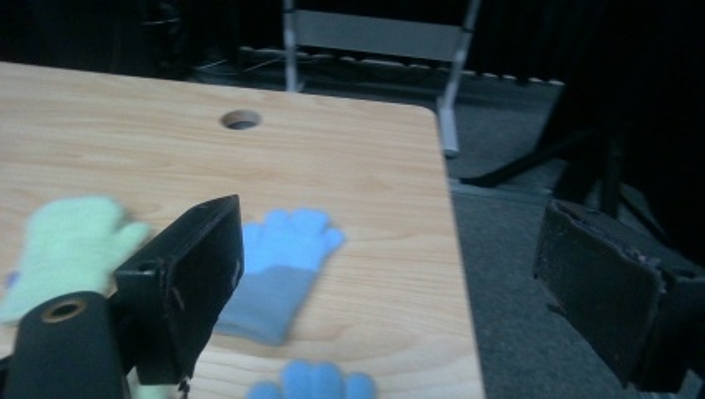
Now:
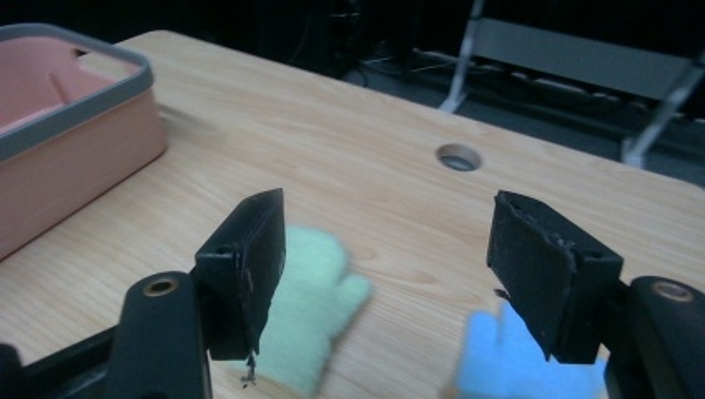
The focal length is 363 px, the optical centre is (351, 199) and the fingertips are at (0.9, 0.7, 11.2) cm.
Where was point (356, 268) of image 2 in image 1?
[139, 219]
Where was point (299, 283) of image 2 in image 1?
[73, 240]
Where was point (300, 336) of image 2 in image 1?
[73, 277]
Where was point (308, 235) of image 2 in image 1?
[81, 202]
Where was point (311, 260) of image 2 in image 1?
[85, 219]
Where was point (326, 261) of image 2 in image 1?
[100, 217]
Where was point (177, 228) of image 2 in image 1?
out of view
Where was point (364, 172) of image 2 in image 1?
[151, 146]
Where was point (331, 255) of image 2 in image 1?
[105, 211]
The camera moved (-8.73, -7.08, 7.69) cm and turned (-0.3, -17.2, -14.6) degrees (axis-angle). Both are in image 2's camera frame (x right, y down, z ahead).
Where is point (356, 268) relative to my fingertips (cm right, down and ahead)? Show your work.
In image 1: (139, 219)
Lens distortion: small
Corrected for the turn = (139, 219) rotated by (0.3, 17.2, 14.6) degrees = (267, 180)
Disparity in x = 267 - 356 = -89 px
Pixels from centre = 267 - 351 = -84 px
Depth = (focal length * move right - pixels from centre * move ahead) / disparity = (363 * (-8.73) - (-84) * 7.69) / (-89) = (-3168.99 - (-645.96)) / (-89) = -2523.03 / (-89) = 28.3 cm
Right of the camera = (x - centre x) * depth / focal length = (356 - 351) * 28.3 / 363 = 0.4 cm
Down from the camera = (y - centre y) * depth / focal length = (268 - 199) * 28.3 / 363 = 5.4 cm
Offset = (right, down, depth) - fingertips = (0.4, 5.4, 28.3) - (0.9, 0.7, 11.2) = (-0.5, 4.7, 17.1) cm
If I closed now, would that point be between the fingertips? no
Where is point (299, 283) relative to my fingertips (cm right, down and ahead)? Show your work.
In image 1: (73, 240)
Lens distortion: small
Corrected for the turn = (73, 240) rotated by (0.3, 17.2, 14.6) degrees = (215, 184)
Disparity in y = 184 - 283 = -99 px
Pixels from centre = 184 - 199 = -15 px
Depth = (focal length * move down - pixels from centre * move ahead) / disparity = (363 * (-7.08) - (-15) * 7.69) / (-99) = (-2570.04 - (-115.35)) / (-99) = -2454.69 / (-99) = 24.8 cm
Right of the camera = (x - centre x) * depth / focal length = (299 - 351) * 24.8 / 363 = -3.6 cm
Down from the camera = (y - centre y) * depth / focal length = (283 - 199) * 24.8 / 363 = 5.7 cm
Offset = (right, down, depth) - fingertips = (-3.6, 5.7, 24.8) - (0.9, 0.7, 11.2) = (-4.5, 5.0, 13.6) cm
If I closed now, would that point be between the fingertips? no
